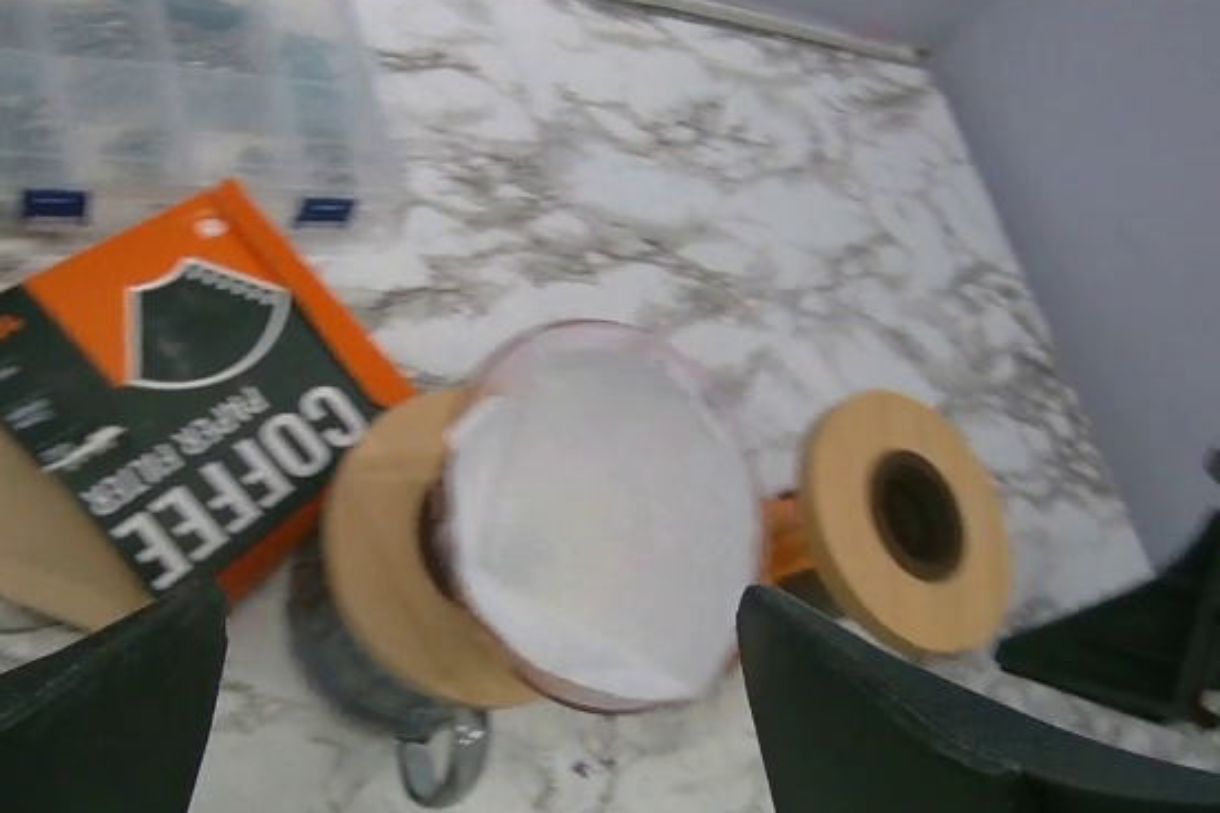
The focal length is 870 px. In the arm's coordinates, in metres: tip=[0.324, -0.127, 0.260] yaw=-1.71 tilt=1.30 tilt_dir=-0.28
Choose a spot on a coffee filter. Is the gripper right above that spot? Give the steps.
Coffee filter: at (604, 507)
Where the gripper would land: (227, 750)
Gap right in the image ≈ 0.065 m
Gap up in the image ≈ 0.052 m
Image right, in the arm's axes = (cos(yaw), sin(yaw)) = (cos(-1.71), sin(-1.71)) = (-0.139, -0.990)
Image up, in the arm's axes = (-sin(yaw), cos(yaw)) = (0.990, -0.139)
Move = gap right × image right + gap up × image up = 0.065 × (-0.139, -0.990) + 0.052 × (0.990, -0.139) = (0.042, -0.072) m
Target = tip + move = (0.324, -0.127) + (0.042, -0.072) = (0.366, -0.199) m
Distance to move = √(0.042² + (-0.072)²) = 0.083 m
Lined up (within 0.02 m)? 0.083 ≥ 0.02, so no
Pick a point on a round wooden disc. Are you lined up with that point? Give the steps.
Round wooden disc: at (902, 518)
Where the gripper would land: (227, 750)
Gap right in the image ≈ 0.259 m
Gap up in the image ≈ 0.100 m
Image right, in the arm's axes = (cos(yaw), sin(yaw)) = (cos(-1.71), sin(-1.71)) = (-0.139, -0.990)
Image up, in the arm's axes = (-sin(yaw), cos(yaw)) = (0.990, -0.139)
Move = gap right × image right + gap up × image up = 0.259 × (-0.139, -0.990) + 0.100 × (0.990, -0.139) = (0.063, -0.270) m
Target = tip + move = (0.324, -0.127) + (0.063, -0.270) = (0.387, -0.397) m
Distance to move = √(0.063² + (-0.270)²) = 0.277 m
Lined up (within 0.02 m)? 0.277 ≥ 0.02, so no
